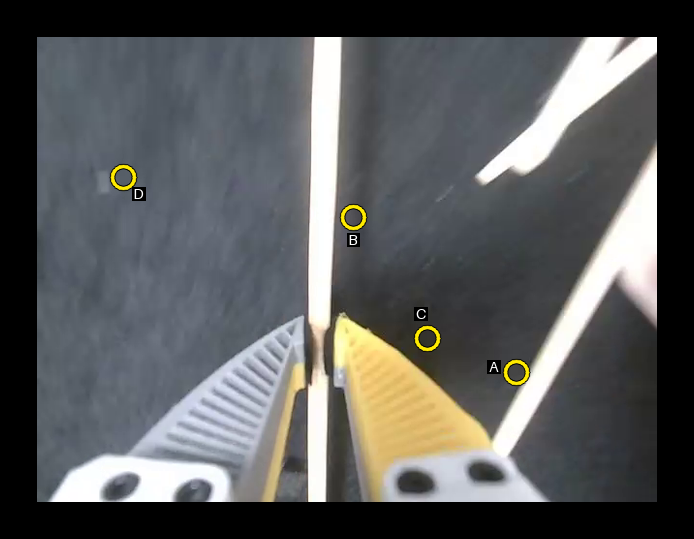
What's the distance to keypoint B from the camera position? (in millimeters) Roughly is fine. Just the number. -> 126
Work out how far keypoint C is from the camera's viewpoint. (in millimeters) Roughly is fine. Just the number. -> 140
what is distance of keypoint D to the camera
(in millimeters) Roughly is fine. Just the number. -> 125
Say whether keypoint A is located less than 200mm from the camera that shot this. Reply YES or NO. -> YES.
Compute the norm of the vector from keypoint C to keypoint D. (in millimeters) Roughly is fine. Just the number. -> 103
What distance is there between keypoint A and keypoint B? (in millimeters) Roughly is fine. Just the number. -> 74
